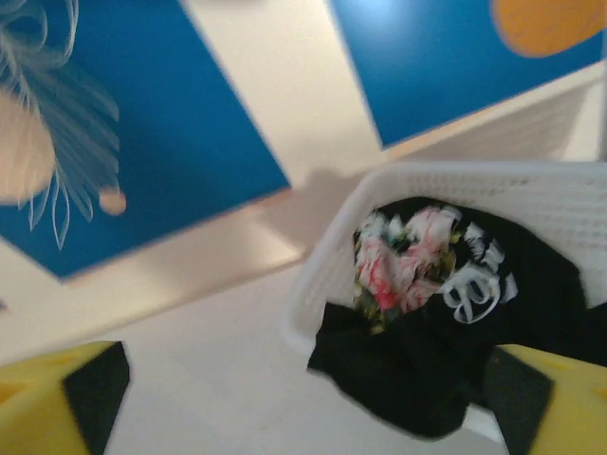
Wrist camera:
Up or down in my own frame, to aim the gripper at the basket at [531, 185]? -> down
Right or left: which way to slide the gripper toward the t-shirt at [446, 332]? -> right
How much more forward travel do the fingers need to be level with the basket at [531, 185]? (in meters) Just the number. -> 0.293
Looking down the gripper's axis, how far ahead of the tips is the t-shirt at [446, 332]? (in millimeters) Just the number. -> 189
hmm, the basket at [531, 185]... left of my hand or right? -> right
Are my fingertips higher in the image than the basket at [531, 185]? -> no
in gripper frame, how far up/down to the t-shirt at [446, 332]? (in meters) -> down 0.163
